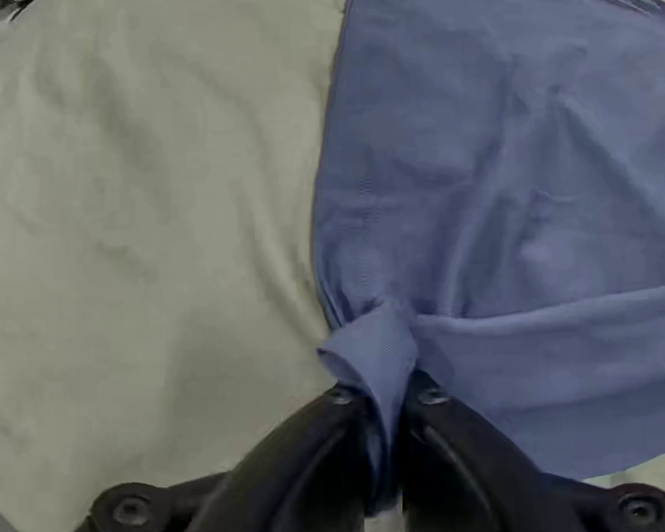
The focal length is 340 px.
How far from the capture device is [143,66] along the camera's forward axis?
7.12 inches

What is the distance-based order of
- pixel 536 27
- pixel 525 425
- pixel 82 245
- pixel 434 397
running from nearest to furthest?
pixel 434 397 → pixel 525 425 → pixel 82 245 → pixel 536 27

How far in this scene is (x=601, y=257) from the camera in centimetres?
11.6

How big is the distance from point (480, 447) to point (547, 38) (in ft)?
0.784

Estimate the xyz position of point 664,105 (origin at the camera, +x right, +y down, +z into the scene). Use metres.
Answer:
(0.213, -0.099, 0.129)

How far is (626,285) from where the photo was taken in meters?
0.113

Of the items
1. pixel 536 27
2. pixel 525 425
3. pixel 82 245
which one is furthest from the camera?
pixel 536 27

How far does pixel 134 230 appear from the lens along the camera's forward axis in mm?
135

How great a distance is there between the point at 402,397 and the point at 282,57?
0.581ft

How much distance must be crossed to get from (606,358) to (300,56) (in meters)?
0.214

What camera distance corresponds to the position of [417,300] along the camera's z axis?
12.0 cm

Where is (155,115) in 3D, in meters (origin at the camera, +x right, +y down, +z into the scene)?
(-0.100, -0.078, 0.160)

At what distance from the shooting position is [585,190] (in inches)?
4.87

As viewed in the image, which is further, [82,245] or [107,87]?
[107,87]

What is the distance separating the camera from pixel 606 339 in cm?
10.9

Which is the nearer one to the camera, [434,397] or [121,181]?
[434,397]

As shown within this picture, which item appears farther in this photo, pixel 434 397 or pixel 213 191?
pixel 213 191

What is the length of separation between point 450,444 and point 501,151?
4.71 inches

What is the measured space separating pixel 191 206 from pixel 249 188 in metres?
0.027

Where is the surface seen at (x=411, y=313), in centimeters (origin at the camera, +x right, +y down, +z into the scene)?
(2.8, 1.7, 11.9)

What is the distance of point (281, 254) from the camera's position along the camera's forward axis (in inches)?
5.09

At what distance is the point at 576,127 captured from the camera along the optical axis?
0.128 m

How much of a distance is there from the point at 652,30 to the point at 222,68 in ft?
1.207
